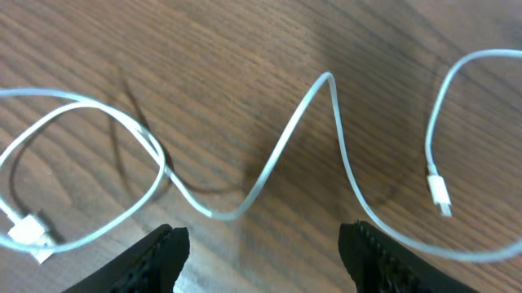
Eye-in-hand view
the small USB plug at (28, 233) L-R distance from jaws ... left by 5.3 in
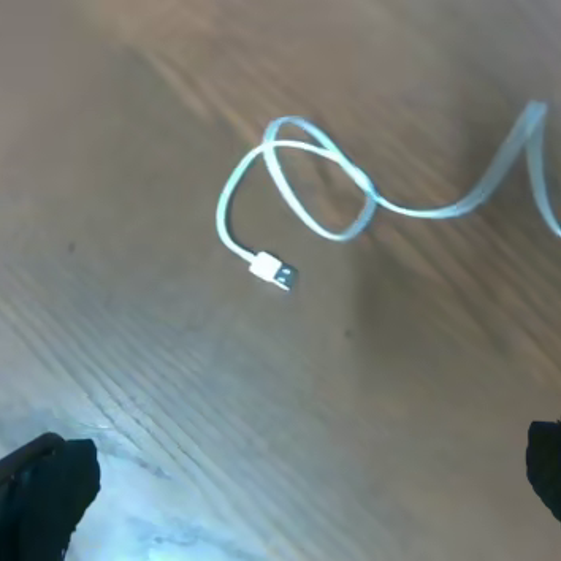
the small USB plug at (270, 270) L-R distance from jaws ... left by 0.9 in
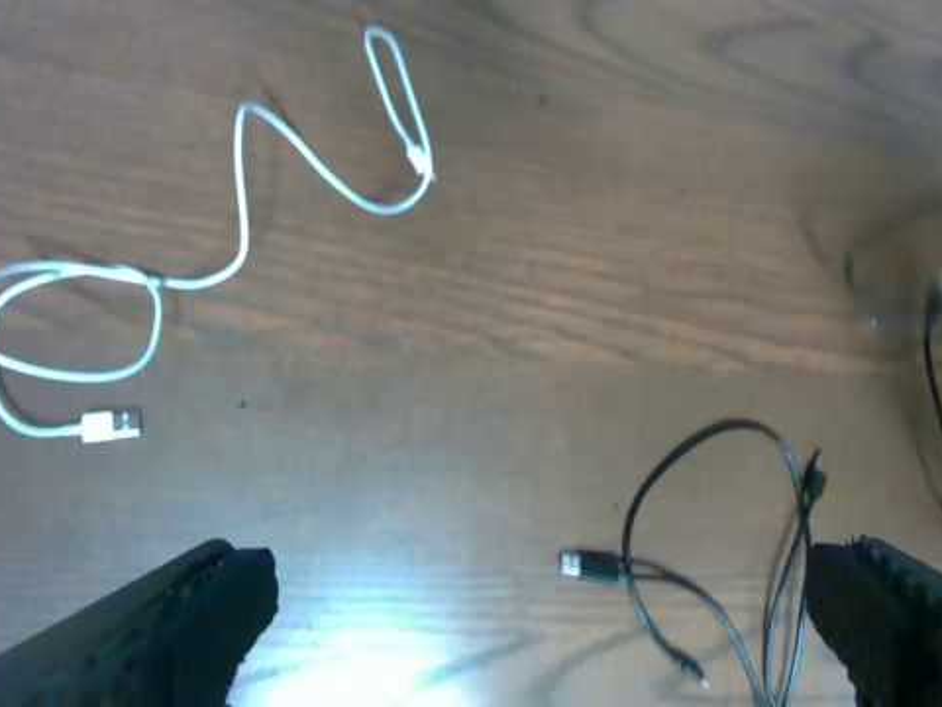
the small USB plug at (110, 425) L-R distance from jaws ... left by 9.2 in
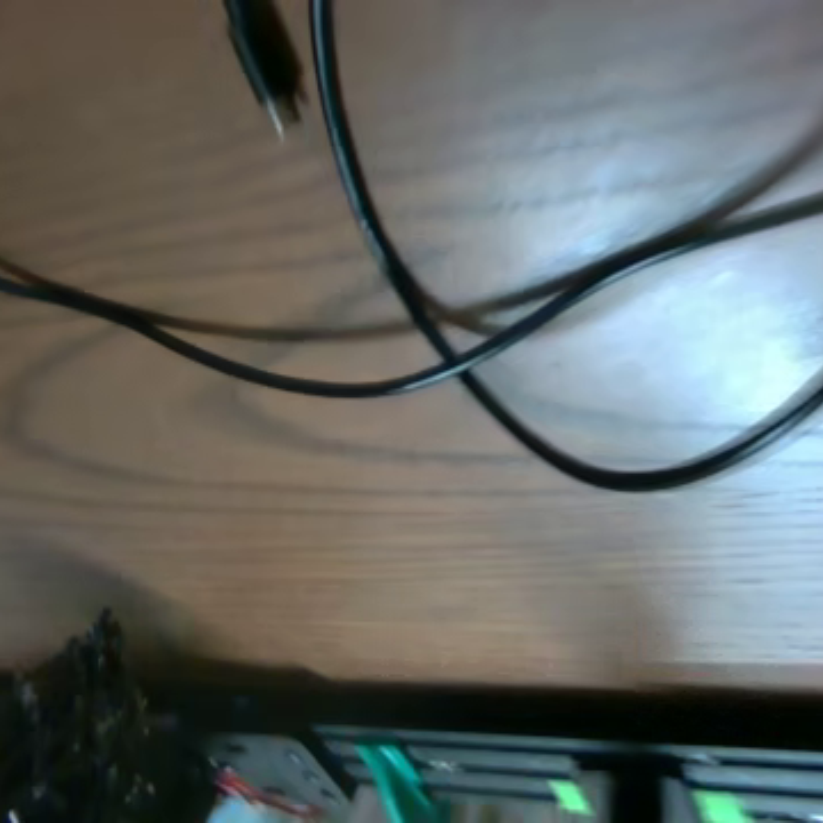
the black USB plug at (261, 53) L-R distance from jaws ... left by 2.1 in
